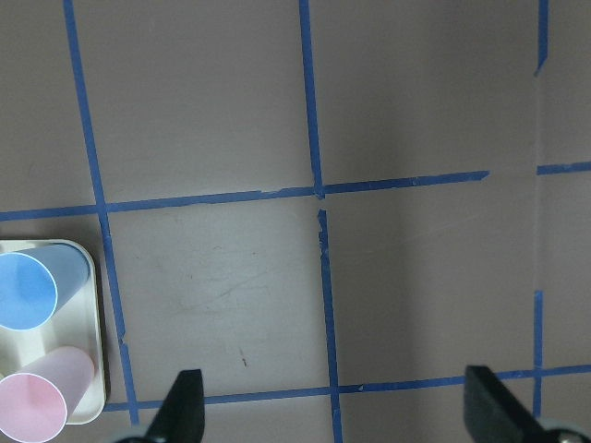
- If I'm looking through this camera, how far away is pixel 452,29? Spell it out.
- Forty-four centimetres
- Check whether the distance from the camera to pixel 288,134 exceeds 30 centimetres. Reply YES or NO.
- YES
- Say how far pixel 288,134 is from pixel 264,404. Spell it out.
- Thirty-two centimetres
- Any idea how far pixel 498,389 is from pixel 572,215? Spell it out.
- Forty-three centimetres
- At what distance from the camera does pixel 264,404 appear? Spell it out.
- Fifty-one centimetres
